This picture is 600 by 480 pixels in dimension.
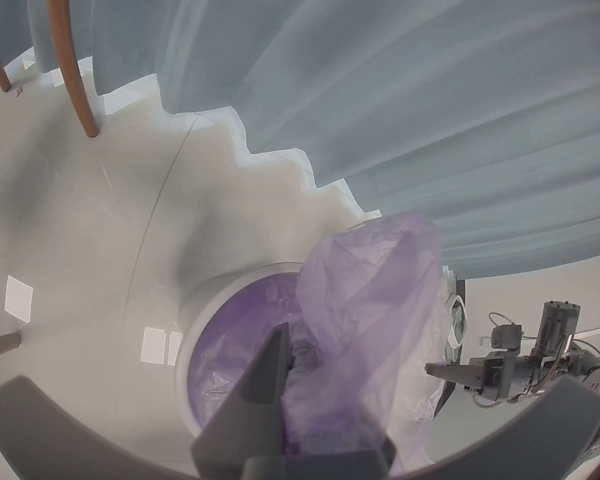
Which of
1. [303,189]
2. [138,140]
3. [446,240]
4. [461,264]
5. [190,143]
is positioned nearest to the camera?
[138,140]

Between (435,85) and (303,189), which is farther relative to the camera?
(303,189)

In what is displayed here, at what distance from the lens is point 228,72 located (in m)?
0.268

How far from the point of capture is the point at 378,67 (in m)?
0.228

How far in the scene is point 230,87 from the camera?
1.036ft

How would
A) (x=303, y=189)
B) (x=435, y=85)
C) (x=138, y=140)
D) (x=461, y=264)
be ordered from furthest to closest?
(x=461, y=264)
(x=303, y=189)
(x=138, y=140)
(x=435, y=85)

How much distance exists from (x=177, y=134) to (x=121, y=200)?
0.616 ft

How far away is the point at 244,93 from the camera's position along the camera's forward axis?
344mm

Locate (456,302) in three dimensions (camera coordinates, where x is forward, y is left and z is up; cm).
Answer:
(147.0, -140.4, -57.5)

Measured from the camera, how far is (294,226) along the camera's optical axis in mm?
523

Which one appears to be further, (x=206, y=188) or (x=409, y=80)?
(x=206, y=188)

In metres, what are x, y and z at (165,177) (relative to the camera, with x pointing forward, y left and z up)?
(0.329, 0.269, 0.123)

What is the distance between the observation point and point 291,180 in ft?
1.746

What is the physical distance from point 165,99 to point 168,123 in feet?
0.275

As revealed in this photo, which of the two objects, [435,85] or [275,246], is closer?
[435,85]

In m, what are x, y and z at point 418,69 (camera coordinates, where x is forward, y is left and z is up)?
(0.221, -0.196, 0.269)

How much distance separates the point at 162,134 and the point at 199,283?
325 millimetres

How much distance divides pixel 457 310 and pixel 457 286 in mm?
272

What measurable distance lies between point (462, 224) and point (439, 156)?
41.4 cm

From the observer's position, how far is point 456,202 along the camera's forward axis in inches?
20.01

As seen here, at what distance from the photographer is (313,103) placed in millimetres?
296

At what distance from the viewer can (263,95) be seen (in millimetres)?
314

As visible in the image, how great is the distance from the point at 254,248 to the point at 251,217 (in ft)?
0.241
